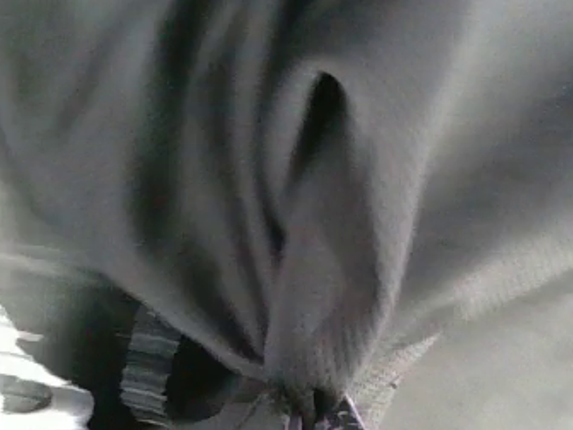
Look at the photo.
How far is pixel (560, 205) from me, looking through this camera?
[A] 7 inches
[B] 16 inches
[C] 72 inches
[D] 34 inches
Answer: [A] 7 inches
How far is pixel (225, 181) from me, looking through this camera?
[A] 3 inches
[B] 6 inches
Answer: [B] 6 inches
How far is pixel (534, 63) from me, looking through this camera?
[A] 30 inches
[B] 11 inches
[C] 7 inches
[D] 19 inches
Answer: [C] 7 inches
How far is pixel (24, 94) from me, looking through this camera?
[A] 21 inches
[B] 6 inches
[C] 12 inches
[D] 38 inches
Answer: [B] 6 inches
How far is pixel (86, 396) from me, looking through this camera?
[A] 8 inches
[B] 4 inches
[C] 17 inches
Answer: [A] 8 inches
